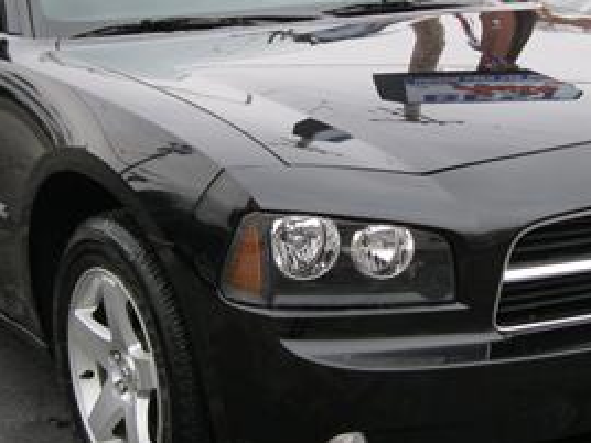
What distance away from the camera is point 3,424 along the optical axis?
3686mm

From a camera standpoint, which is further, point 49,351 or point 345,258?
point 49,351

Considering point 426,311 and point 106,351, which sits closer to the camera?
point 426,311

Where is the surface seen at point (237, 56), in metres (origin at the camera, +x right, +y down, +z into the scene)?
(-0.15, -0.42, 3.23)

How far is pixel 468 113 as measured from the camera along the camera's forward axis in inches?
110

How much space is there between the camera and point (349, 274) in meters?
2.48

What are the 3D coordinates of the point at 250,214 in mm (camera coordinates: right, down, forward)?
(-87, -13, 2499)

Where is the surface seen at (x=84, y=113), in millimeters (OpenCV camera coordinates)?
(-494, -255, 3047)

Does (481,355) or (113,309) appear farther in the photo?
(113,309)

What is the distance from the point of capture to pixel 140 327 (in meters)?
2.90

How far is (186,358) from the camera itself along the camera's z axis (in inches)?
105

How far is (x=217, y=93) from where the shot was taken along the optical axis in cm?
291

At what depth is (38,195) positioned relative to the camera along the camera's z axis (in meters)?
3.25

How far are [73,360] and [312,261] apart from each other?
98cm

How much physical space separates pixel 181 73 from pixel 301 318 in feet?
2.88

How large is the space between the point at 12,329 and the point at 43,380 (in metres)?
0.36

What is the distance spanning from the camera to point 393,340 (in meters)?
2.47

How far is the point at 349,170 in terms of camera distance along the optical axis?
252 cm

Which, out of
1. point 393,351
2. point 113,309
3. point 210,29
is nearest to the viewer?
point 393,351

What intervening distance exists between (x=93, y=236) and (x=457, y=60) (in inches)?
39.5

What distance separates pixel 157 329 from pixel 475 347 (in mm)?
684

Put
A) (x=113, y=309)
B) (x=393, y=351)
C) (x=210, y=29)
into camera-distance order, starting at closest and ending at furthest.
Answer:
1. (x=393, y=351)
2. (x=113, y=309)
3. (x=210, y=29)

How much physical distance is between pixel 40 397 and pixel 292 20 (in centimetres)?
132
